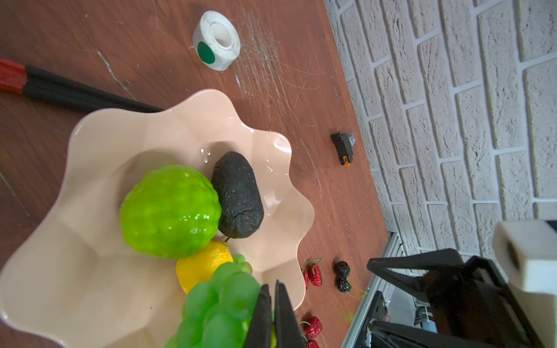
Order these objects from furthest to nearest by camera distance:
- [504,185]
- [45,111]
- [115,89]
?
[504,185] > [115,89] > [45,111]

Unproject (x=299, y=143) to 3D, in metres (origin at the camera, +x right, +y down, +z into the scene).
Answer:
(0.049, -0.065, 0.371)

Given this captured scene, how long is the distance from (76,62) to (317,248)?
1.309ft

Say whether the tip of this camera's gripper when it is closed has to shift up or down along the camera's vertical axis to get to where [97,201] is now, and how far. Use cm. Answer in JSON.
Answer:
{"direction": "up", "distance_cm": 3.7}

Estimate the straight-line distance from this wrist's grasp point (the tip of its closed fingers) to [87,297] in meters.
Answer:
0.13

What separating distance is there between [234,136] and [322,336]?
37.6cm

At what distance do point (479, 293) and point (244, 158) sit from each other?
22.5cm

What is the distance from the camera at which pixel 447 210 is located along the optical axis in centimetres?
54.3

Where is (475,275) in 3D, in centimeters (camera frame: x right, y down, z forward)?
(17.5, 7.7, 16.9)

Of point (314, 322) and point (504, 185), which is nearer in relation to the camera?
point (314, 322)

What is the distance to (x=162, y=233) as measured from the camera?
0.461ft

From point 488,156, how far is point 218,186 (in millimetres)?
597

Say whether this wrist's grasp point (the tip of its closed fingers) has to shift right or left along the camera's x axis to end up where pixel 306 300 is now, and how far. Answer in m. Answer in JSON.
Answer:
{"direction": "right", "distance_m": 0.058}

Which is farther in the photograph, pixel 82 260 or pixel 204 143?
pixel 204 143

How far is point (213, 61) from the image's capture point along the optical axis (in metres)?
0.25

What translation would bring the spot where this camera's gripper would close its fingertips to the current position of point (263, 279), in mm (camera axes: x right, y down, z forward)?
(-12, 59, 139)

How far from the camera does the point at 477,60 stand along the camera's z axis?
39.0 cm

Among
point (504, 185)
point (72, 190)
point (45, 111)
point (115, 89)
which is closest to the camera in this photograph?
point (72, 190)

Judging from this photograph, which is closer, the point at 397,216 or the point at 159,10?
the point at 159,10

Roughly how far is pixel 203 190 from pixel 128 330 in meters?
0.11

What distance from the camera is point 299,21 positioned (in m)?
0.41

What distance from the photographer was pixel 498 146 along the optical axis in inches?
16.65

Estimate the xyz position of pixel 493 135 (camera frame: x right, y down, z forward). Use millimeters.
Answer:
(473, -91, 422)

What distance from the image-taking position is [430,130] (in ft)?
1.61

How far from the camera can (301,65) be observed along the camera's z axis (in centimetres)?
39.7

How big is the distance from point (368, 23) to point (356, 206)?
1.400 ft

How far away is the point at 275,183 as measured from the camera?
277 millimetres
